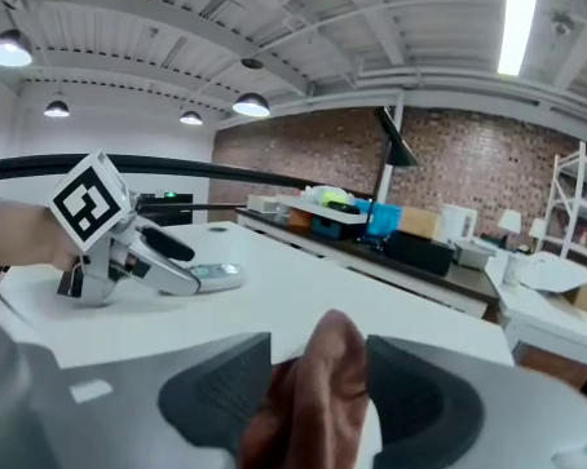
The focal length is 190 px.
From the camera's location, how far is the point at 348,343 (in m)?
0.134

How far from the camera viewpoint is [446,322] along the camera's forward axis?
0.761ft

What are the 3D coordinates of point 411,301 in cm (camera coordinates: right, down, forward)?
(20.6, 11.9, 29.3)

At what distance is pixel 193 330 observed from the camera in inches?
7.43

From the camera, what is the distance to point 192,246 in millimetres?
422

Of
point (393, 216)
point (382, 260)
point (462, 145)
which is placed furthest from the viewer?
point (462, 145)

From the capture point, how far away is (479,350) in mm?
166

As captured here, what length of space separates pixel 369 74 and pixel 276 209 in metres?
2.486

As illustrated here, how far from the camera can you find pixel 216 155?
591.4 centimetres

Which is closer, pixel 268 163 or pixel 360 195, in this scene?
pixel 360 195

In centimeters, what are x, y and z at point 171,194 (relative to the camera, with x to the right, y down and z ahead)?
(-358.8, -117.6, 525.6)

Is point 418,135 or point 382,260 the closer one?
point 382,260

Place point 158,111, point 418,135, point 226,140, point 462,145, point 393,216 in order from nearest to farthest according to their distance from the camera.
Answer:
point 393,216 < point 462,145 < point 418,135 < point 158,111 < point 226,140

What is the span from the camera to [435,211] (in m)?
2.128

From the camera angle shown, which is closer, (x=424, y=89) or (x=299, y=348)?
(x=299, y=348)

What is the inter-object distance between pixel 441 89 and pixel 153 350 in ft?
11.037

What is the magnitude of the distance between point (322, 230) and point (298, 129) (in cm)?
353.9

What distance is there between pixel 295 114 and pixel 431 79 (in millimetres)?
2597

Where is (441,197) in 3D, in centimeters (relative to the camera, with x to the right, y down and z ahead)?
(187.8, -50.1, 205.5)

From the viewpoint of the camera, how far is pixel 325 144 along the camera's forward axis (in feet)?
10.555

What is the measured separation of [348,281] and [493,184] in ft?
8.764

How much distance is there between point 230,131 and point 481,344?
20.947 ft

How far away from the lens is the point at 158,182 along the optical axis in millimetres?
4925
